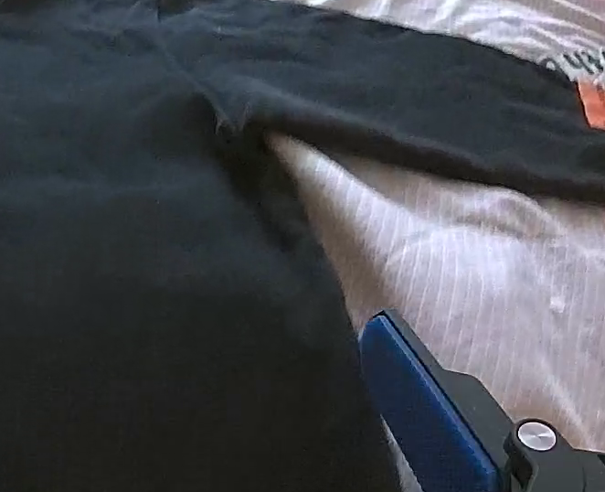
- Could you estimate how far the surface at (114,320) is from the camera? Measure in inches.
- Approx. 7.6in.
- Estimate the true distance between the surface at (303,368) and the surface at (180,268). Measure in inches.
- Approx. 2.4in.
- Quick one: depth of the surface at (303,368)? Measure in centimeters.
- Approx. 18.8cm.
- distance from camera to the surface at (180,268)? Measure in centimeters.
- Approx. 21.0cm.
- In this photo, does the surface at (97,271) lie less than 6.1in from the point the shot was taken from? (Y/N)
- N.
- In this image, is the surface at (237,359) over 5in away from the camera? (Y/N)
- Y.
